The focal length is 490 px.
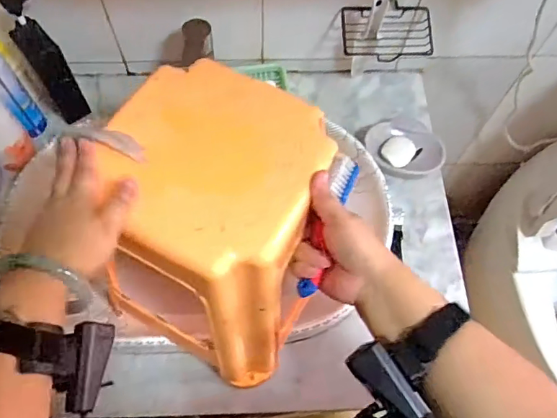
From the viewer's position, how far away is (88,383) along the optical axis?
1.242 ft

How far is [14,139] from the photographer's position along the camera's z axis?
0.768 m

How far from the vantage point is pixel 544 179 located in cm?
103.6

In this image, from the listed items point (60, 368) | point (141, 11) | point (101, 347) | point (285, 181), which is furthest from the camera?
point (141, 11)

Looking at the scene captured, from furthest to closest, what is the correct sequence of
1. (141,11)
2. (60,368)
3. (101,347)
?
(141,11) → (101,347) → (60,368)

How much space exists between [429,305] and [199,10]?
24.34 inches

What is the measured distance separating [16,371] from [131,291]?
0.446 meters

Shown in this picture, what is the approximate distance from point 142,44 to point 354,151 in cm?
41.8

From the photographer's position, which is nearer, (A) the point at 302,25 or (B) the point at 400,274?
(B) the point at 400,274

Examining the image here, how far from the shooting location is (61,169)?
1.536ft

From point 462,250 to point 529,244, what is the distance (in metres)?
0.363

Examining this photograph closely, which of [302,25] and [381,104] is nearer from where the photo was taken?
[302,25]

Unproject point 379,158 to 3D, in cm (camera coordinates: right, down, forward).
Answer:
(17.0, -8.4, 82.4)

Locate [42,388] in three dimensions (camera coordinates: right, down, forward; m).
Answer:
(-0.173, 0.132, 0.351)

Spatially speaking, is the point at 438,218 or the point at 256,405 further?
the point at 438,218

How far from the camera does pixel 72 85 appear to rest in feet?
2.725

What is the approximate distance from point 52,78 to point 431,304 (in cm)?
69.7

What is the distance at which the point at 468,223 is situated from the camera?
4.626 feet

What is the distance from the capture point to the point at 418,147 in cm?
85.1

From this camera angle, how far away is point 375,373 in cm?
40.5

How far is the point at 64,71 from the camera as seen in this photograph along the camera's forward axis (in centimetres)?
80.9

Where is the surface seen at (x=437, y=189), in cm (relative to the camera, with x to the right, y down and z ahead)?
(26.8, -3.2, 82.9)

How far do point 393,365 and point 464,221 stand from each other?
3.651 feet
